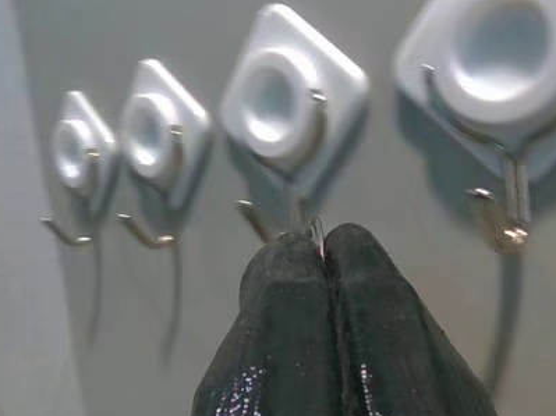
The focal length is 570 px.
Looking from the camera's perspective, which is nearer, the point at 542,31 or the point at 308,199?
the point at 542,31

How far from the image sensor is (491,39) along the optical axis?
0.11 metres

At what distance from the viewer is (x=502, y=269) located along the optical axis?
12.1cm

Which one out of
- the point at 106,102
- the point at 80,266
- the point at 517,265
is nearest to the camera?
the point at 517,265

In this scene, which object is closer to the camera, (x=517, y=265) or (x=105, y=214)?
(x=517, y=265)

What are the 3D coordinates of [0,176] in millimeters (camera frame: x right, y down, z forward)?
(-161, -19, 325)

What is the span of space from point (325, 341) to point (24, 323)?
310mm

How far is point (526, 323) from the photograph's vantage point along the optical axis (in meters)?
0.12

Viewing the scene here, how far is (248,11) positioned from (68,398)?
23.2 centimetres

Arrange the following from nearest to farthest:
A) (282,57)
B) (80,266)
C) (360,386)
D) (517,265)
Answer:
(360,386)
(517,265)
(282,57)
(80,266)

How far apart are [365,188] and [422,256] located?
0.02 meters

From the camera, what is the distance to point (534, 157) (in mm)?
112

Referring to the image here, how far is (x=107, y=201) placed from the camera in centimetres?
23.5

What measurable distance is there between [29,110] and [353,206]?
0.657 feet

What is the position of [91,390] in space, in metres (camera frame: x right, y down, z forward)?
(-0.093, 0.091, 0.275)

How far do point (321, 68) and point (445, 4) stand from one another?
0.117 feet

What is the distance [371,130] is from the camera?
140 millimetres

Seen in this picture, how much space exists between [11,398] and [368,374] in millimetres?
371

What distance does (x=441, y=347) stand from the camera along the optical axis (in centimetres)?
6.7

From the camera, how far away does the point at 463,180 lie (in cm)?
12.4

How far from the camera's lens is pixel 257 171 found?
6.67 inches

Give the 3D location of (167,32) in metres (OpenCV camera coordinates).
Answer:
(-0.037, -0.058, 0.188)
